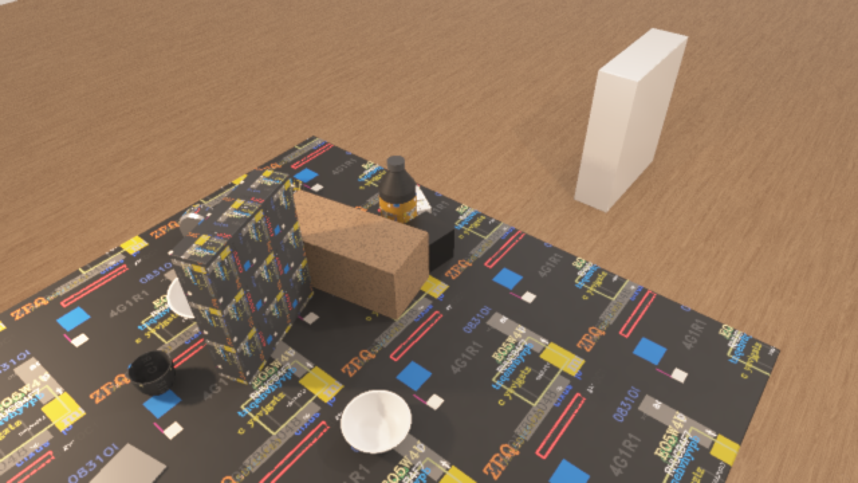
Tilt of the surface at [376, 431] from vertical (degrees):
90
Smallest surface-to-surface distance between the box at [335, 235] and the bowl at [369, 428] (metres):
0.148
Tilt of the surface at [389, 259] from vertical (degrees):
90
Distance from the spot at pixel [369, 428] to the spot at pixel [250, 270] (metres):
0.262
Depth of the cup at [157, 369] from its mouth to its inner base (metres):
0.038
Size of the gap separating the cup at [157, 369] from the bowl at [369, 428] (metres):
0.253
